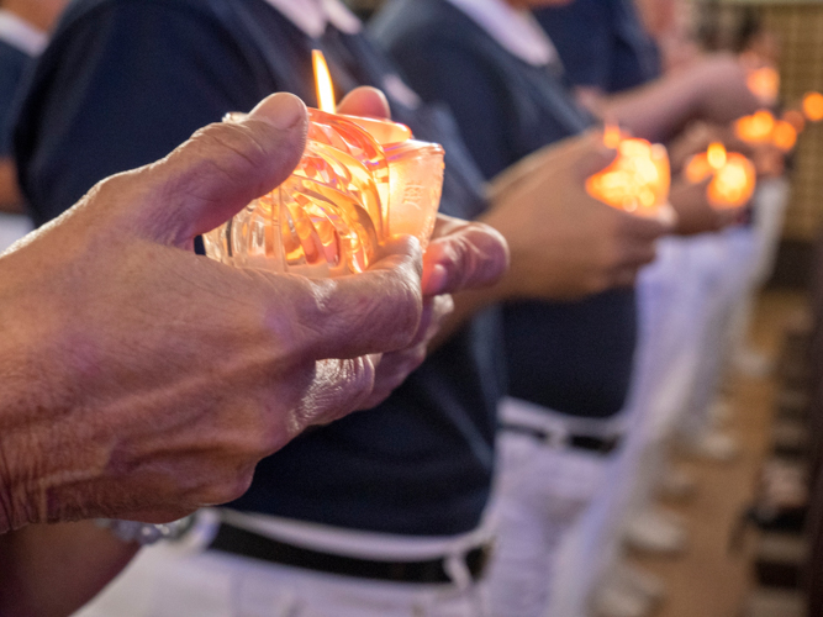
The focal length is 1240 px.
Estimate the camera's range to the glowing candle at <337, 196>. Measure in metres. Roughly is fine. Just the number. 0.37
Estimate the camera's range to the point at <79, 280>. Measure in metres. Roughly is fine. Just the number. 0.33
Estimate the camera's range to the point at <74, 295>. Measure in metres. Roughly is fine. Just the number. 0.33
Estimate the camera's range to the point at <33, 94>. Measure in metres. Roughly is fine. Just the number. 0.52
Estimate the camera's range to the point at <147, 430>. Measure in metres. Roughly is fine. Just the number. 0.34
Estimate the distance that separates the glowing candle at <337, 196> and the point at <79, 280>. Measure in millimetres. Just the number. 83
